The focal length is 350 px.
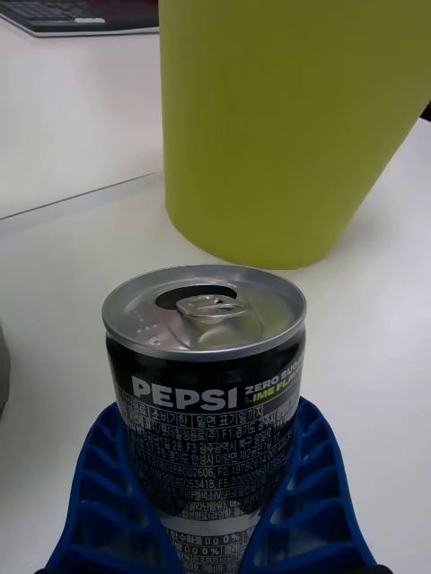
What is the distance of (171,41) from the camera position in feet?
0.635

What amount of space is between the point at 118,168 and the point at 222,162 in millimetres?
158

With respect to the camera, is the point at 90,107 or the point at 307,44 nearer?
the point at 307,44

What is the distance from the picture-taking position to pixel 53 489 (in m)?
0.150

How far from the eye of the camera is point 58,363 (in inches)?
7.50

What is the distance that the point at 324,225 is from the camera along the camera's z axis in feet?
0.806

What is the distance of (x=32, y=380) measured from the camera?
0.597ft

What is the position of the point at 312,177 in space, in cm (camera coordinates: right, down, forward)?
(5.8, -6.6, 20.8)

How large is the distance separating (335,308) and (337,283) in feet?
0.089

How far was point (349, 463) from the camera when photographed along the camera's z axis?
17.6 cm

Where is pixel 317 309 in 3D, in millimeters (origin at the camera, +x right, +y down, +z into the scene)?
(72, 15, 247)

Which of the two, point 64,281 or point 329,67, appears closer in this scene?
point 329,67

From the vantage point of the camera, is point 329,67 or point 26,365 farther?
point 26,365

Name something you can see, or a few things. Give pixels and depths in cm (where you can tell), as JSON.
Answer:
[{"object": "green bin", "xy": [286, 117], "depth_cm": 18.1}, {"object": "can", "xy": [205, 377]}]

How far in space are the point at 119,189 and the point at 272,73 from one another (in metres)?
0.181

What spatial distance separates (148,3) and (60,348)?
91.4 cm

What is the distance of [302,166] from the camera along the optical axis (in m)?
0.202

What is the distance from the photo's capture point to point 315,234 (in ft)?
0.820
